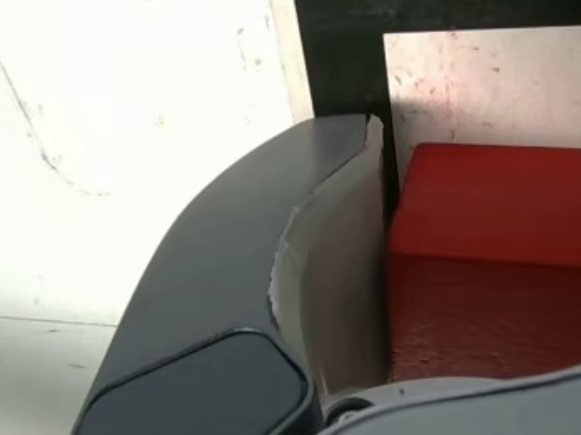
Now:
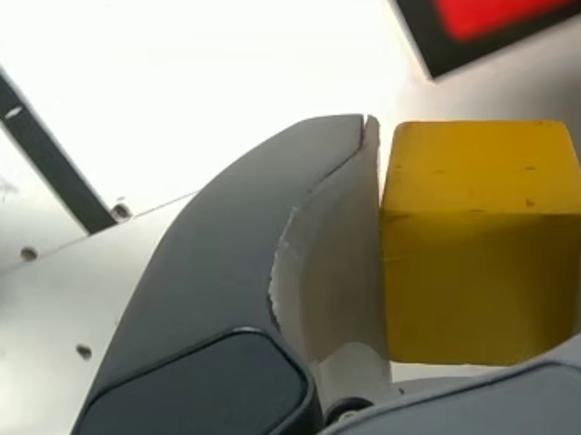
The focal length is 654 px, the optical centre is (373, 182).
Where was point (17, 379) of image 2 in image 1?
out of view
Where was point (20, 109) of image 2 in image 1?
out of view
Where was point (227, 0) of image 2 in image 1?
[97, 136]
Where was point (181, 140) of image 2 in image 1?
out of view
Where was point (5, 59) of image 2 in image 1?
out of view
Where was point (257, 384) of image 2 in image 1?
on the gripper
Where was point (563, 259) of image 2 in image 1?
moved
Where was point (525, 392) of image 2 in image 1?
on the gripper
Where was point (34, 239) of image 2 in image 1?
out of view
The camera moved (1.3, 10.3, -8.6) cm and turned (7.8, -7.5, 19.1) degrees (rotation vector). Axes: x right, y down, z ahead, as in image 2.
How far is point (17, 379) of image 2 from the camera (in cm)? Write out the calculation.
Same point in image 1: out of view, so can't triangulate
Depth ~ 38.5 cm
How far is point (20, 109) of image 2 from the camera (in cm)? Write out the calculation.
Same point in image 1: out of view, so can't triangulate
Depth ~ 29.5 cm
